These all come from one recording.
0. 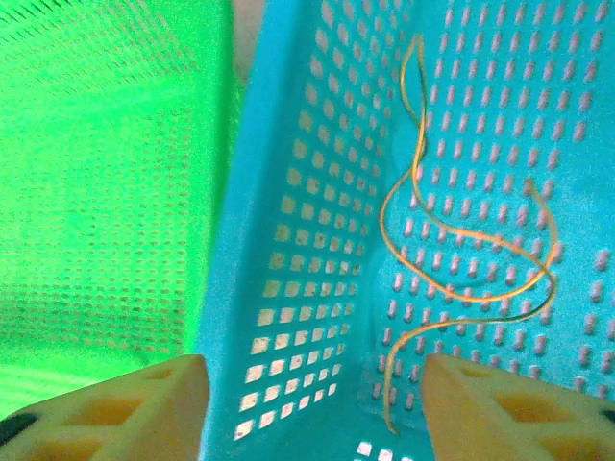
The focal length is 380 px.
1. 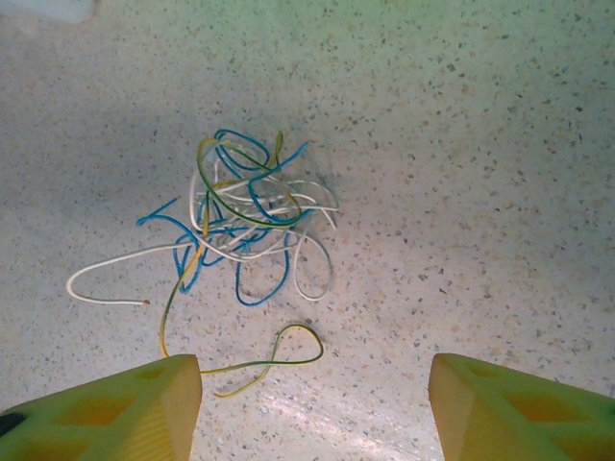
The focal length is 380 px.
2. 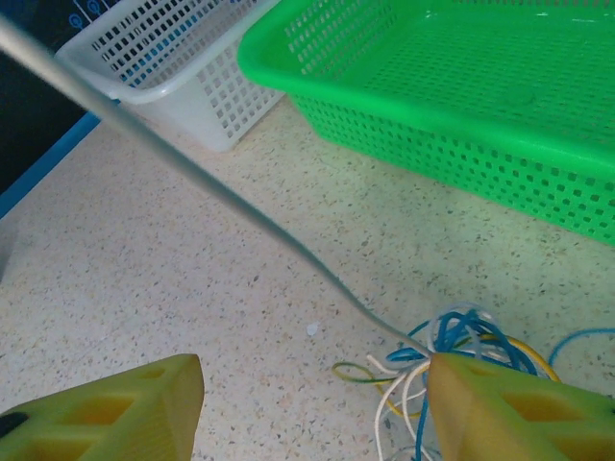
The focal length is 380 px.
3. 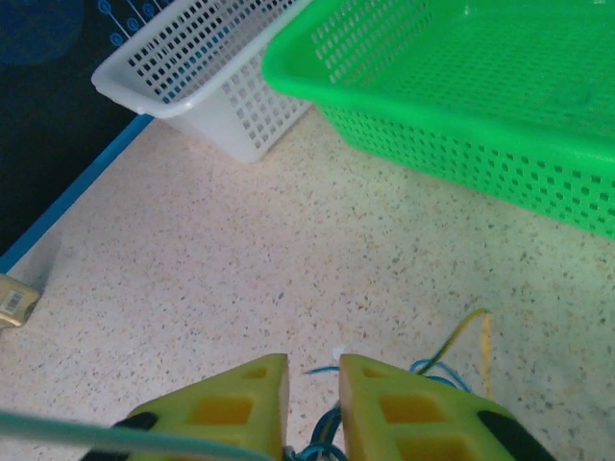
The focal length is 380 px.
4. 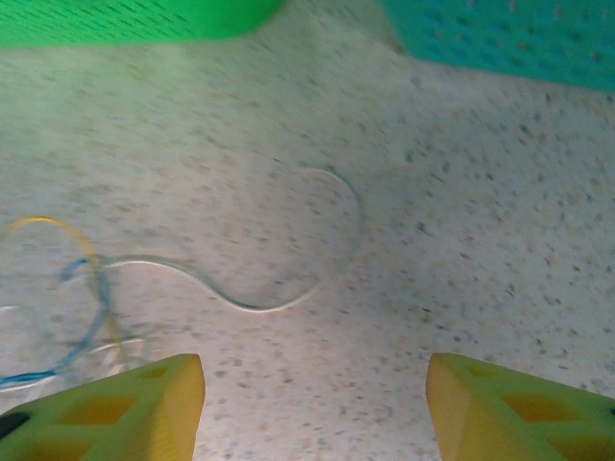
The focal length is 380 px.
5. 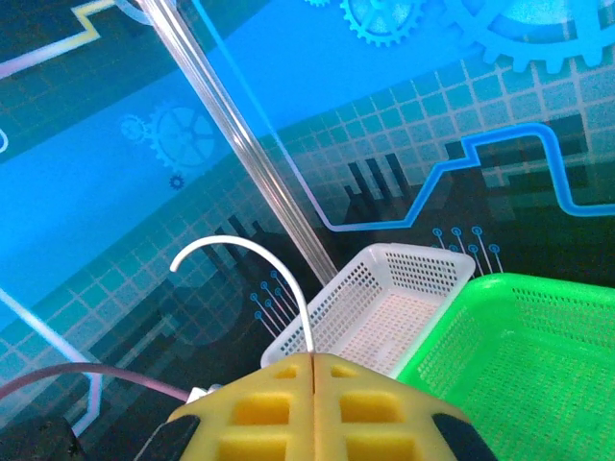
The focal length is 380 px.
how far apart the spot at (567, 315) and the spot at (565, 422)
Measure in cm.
13.5 centimeters.
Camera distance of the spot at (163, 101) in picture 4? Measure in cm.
20.1 centimeters.
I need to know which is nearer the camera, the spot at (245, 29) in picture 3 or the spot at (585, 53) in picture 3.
The spot at (585, 53) in picture 3.
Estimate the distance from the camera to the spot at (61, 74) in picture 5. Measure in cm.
60.5 centimeters.
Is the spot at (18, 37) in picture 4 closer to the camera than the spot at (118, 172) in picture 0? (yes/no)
Yes.
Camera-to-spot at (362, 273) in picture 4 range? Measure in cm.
16.1 centimeters.
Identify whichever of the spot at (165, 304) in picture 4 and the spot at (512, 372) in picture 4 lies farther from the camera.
The spot at (165, 304) in picture 4.
